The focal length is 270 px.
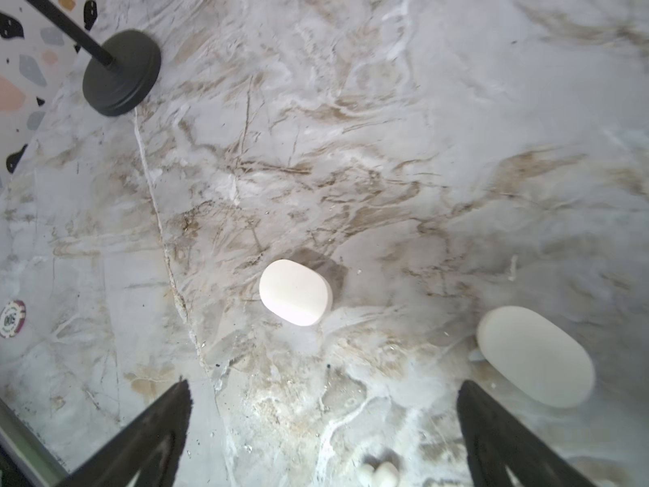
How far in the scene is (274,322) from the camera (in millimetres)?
237

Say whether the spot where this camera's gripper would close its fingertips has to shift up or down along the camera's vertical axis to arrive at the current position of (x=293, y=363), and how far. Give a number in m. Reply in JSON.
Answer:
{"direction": "down", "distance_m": 0.042}

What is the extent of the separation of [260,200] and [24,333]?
12.52 inches

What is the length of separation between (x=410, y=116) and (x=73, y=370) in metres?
0.410

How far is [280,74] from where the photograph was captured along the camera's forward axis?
29.4 cm

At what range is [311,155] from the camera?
26.2 cm

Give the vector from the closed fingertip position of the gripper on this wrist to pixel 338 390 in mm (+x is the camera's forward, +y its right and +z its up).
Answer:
(116, 12, -56)

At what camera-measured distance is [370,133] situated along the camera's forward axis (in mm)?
250

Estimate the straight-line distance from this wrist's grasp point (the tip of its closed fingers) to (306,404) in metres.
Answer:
0.139

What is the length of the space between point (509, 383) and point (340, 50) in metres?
0.309

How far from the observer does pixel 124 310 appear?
0.927 ft

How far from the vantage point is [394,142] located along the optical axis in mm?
242

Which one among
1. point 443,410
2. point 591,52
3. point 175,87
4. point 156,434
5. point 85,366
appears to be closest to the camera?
point 156,434

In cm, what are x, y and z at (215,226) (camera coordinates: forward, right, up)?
(27.4, -10.9, 1.6)

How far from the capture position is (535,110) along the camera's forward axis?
21.5 centimetres

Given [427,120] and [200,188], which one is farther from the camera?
[200,188]

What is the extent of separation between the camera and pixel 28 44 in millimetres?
411

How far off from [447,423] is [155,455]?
0.181 m

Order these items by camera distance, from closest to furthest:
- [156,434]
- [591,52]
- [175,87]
[156,434], [591,52], [175,87]

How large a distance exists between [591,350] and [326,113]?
266 millimetres

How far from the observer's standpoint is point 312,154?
0.262m

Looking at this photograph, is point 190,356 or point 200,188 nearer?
point 190,356

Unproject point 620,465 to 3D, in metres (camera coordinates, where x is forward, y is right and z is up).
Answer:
(0.161, 0.173, -0.121)

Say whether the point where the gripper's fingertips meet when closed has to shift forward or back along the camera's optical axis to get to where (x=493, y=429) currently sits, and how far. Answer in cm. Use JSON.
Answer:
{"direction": "back", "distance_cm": 1.9}

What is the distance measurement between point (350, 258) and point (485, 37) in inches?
8.59

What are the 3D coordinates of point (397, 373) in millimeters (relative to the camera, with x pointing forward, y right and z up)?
(203, 54, -89)
